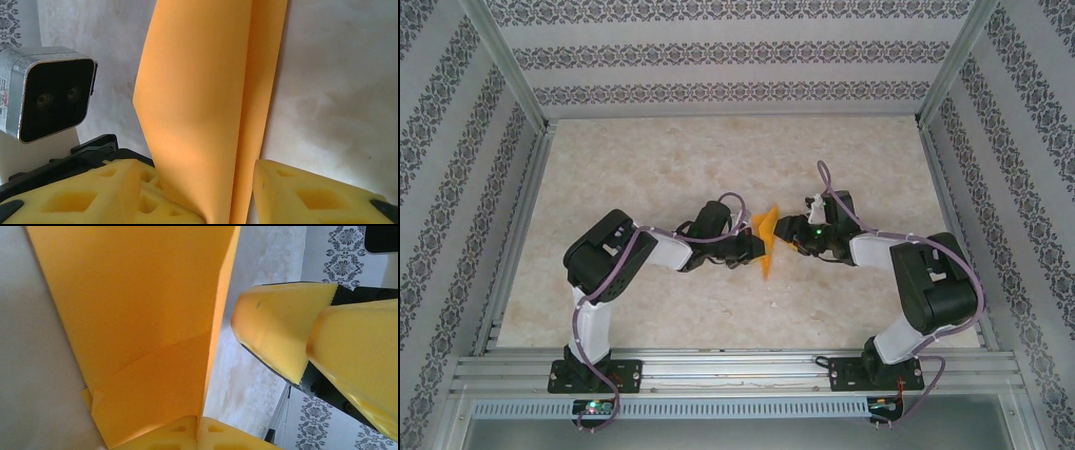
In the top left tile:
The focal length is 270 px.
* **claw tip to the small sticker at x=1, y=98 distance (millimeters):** 103
